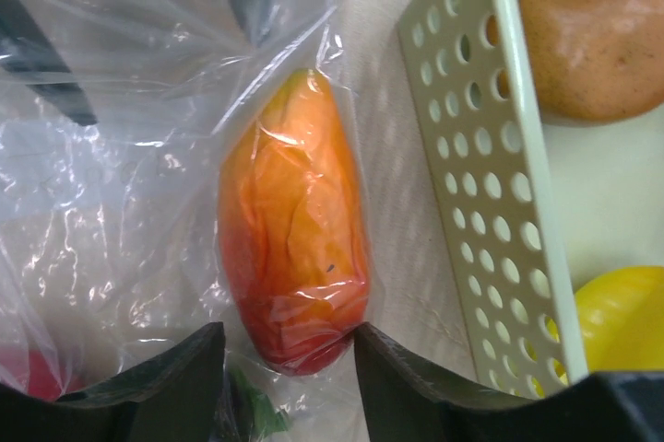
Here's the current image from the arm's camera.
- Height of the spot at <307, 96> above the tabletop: 1.9 inches.
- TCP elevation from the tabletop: 1.6 inches.
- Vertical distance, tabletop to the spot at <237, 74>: 0.0 inches.
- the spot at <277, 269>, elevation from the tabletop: 2.2 inches.
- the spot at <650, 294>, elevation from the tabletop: 1.3 inches.
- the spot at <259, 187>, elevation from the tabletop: 2.1 inches.
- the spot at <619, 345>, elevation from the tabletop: 1.6 inches.
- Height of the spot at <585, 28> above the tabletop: 2.0 inches.
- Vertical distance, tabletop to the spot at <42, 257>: 0.0 inches.
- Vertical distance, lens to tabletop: 7.1 inches.
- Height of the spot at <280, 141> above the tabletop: 2.0 inches.
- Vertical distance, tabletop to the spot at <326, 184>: 2.1 inches.
